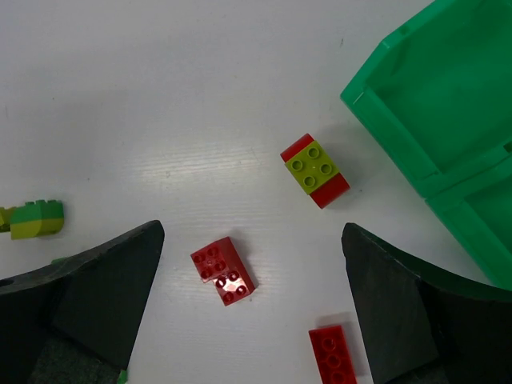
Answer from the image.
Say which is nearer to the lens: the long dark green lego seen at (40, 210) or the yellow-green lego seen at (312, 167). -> the yellow-green lego
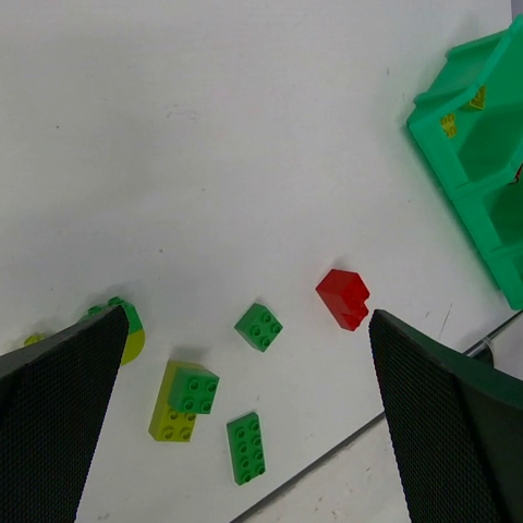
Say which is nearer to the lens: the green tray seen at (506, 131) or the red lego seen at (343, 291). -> the red lego
